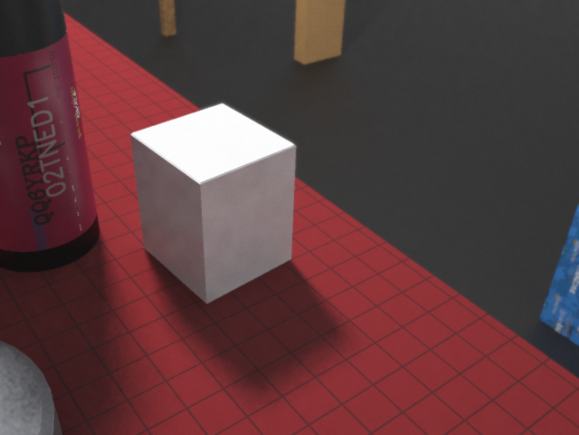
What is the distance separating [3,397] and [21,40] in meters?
0.161

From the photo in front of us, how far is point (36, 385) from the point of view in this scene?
263 millimetres

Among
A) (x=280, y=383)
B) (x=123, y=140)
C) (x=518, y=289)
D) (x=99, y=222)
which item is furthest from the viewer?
(x=518, y=289)

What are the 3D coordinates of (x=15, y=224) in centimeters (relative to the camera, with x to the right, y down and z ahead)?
(-14.9, 0.4, 35.5)

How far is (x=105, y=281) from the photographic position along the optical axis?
37.0 cm

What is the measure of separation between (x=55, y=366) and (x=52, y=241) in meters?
0.080

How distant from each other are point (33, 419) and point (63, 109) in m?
0.161

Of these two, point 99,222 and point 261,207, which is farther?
point 99,222

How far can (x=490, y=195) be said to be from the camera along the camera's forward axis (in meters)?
2.217

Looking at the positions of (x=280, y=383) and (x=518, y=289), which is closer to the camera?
(x=280, y=383)

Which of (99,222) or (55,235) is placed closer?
(55,235)

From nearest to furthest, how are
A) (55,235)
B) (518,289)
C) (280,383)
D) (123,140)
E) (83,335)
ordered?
(280,383), (83,335), (55,235), (123,140), (518,289)

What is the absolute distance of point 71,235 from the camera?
37.4 centimetres

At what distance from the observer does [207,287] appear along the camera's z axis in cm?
35.0

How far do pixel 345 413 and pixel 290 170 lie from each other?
129mm

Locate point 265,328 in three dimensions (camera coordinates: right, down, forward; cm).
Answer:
(-1.3, 5.8, 34.3)

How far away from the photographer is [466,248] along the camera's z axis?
1966mm

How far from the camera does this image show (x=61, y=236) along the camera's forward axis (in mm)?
369

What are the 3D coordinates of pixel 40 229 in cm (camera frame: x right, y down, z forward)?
(-13.8, 0.7, 36.0)

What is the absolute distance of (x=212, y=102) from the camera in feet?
9.008

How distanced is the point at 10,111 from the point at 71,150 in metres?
0.042

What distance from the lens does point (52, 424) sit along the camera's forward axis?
253mm

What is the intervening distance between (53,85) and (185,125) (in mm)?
71
